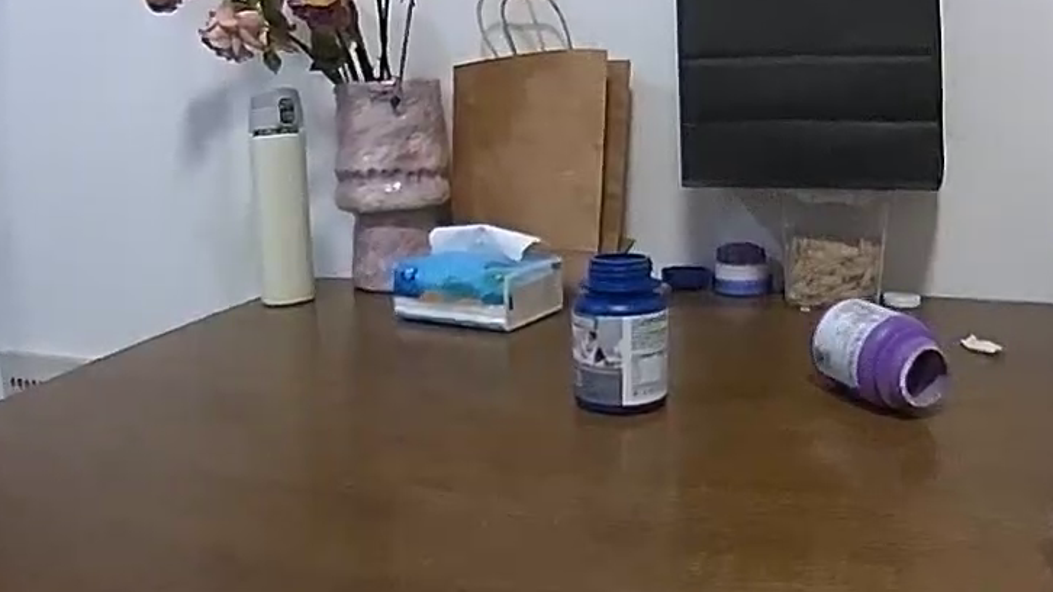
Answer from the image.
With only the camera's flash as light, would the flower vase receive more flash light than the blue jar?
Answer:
No.
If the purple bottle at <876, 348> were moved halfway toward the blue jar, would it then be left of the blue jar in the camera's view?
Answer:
No.
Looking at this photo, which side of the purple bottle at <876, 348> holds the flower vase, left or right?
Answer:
Left.
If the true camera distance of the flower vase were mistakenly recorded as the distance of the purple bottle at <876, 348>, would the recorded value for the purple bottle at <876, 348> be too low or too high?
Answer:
Too high.
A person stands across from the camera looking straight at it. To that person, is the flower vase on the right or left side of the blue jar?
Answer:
Right.
